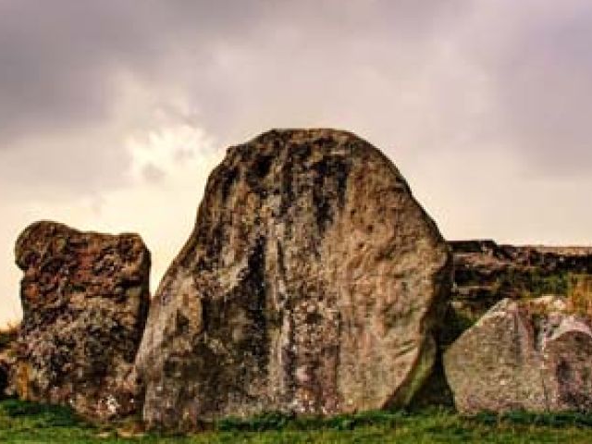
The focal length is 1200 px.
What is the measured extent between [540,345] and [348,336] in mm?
3107

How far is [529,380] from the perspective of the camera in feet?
62.8

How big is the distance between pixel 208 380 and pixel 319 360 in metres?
2.02

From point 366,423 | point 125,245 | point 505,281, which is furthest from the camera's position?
point 505,281

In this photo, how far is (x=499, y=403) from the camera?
1927 cm

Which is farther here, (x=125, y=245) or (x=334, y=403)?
(x=125, y=245)

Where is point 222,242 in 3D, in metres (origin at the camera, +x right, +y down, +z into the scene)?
(-1.34, 0.38, 21.95)

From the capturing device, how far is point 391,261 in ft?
66.4

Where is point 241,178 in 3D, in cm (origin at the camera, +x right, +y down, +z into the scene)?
(-101, -80, 2236)

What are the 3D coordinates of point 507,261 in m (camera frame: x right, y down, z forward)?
(5.68, 1.06, 33.07)

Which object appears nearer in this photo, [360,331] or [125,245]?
[360,331]

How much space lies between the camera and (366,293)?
20.3 meters

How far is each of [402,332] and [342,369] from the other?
1197 millimetres

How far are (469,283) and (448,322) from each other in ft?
32.5

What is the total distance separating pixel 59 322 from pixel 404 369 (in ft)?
26.0

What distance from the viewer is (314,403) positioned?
20106 millimetres

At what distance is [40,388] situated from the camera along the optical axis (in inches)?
931

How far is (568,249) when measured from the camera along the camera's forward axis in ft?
110

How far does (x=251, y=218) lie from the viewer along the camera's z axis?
21889 mm

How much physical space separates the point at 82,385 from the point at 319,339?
17.7 feet

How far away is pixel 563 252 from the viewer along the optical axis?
33.2 m

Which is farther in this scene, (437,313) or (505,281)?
(505,281)

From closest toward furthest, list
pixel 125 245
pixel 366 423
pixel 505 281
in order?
pixel 366 423 → pixel 125 245 → pixel 505 281
